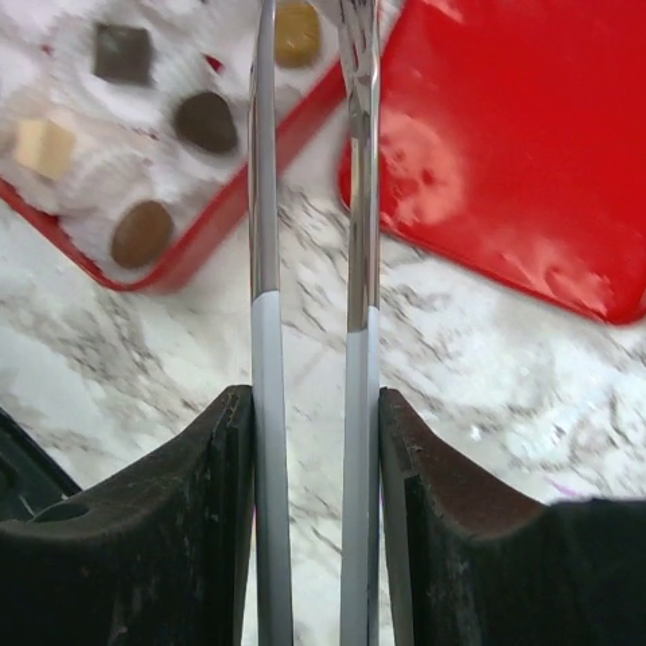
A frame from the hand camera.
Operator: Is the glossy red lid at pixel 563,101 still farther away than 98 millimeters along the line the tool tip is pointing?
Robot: yep
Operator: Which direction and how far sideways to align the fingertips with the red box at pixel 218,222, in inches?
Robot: 2.0 inches to the left or so.
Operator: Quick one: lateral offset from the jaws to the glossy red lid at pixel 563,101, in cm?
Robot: 12.5 centimeters to the right, roughly.
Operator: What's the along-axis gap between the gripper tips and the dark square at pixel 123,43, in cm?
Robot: 21.4 centimeters forward.
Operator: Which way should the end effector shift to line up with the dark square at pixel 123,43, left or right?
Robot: Going by the photo, left.
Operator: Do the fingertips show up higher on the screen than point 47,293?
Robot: Nope.
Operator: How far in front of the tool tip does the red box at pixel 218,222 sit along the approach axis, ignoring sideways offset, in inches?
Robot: Around 5.4 inches to go.
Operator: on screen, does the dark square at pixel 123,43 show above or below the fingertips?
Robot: In the photo, the dark square at pixel 123,43 is above the fingertips.
